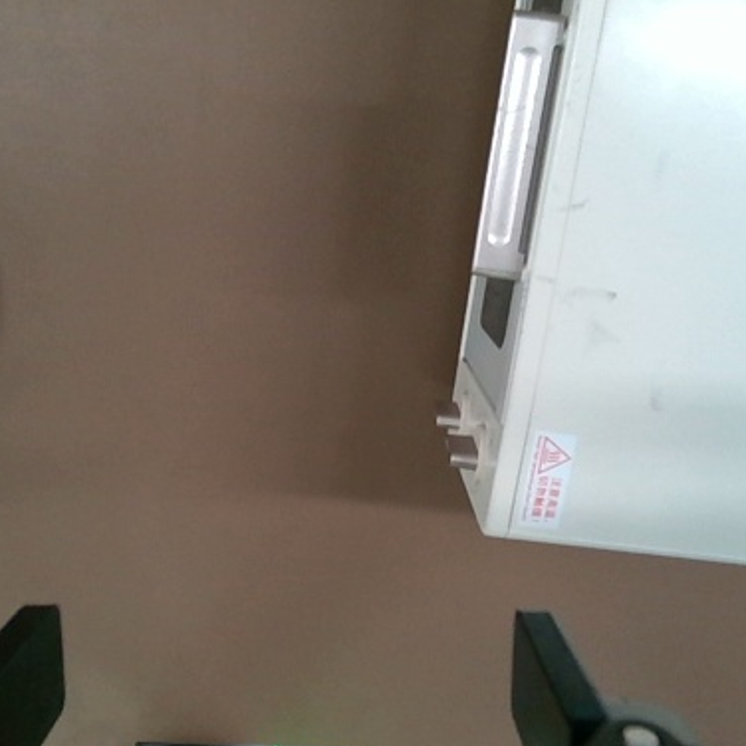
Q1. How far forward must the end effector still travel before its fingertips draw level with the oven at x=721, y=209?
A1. ~24 centimetres

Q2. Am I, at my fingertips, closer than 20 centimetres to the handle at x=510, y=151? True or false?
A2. False

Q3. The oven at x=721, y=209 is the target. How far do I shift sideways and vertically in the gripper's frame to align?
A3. 19 centimetres to the right; 9 centimetres up

